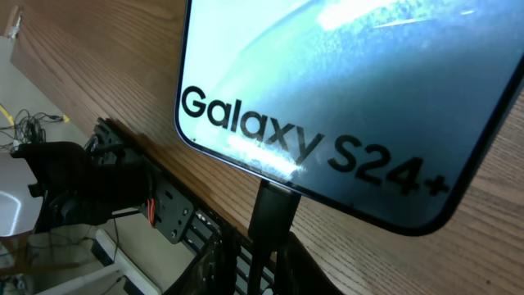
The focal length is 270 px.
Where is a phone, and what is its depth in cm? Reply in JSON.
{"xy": [346, 95], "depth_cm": 5.7}
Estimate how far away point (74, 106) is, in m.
0.508
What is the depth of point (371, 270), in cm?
27.2
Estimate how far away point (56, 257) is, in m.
2.092
